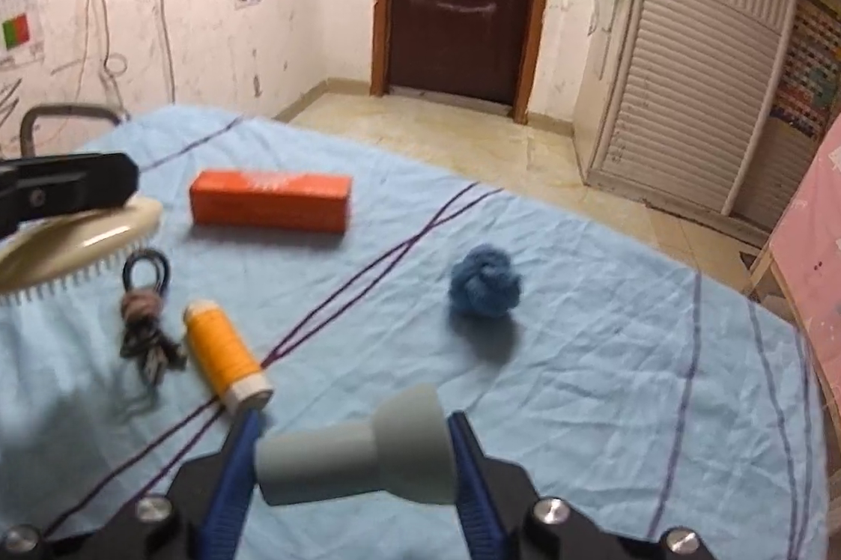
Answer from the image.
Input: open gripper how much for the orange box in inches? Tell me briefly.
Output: Around 1.3 in across.
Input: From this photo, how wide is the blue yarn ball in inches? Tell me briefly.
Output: About 1.2 in across.
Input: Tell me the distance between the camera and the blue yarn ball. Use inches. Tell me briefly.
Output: About 7.5 in from the camera.
